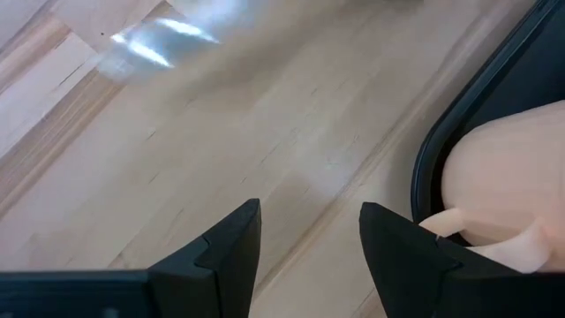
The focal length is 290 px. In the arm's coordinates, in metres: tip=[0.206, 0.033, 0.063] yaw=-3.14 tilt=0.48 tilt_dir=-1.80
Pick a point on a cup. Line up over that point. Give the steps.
Cup: at (503, 185)
Spot straight below the gripper: (288, 206)
Error right in the picture ~ 0.088 m
Error up in the picture ~ 0.011 m
Picture right, in the arm's axes = (cos(yaw), sin(yaw)) = (cos(-3.14), sin(-3.14)) = (-1.000, -0.002)
Picture up, in the arm's axes = (-sin(yaw), cos(yaw)) = (0.002, -1.000)
Move = error right * picture right + error up * picture up = 0.088 * (-1.000, -0.002) + 0.011 * (0.002, -1.000) = (-0.088, -0.011) m
New position = tip + move = (0.206, 0.033) + (-0.088, -0.011) = (0.118, 0.022) m
Distance to move = sqrt((-0.088)**2 + (-0.011)**2) = 0.089 m
Already lined up (within 0.02 m)? 0.089 >= 0.02, so no
